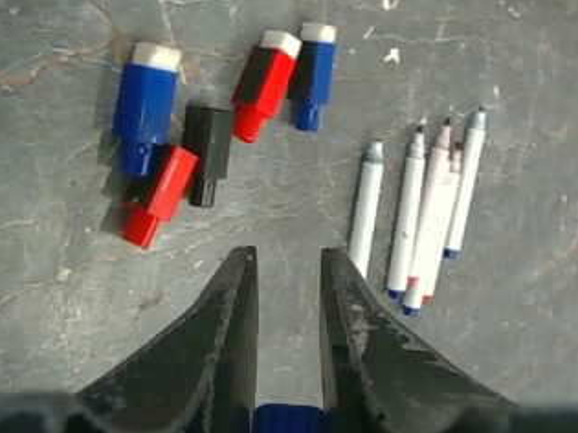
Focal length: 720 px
Prompt: longest dimension the blue pen cap seen at (144,112)
Answer in centimetres. Just the number.
Response: 4.0

Prompt: Tell me how wide the blue pen cap seen at (144,112) is. Answer in centimetres. Just the number.
Response: 1.6

Prompt: What's the depth of the blue pen cap seen at (144,112) in this frame (centimetres)? Just the number.
Response: 21.3

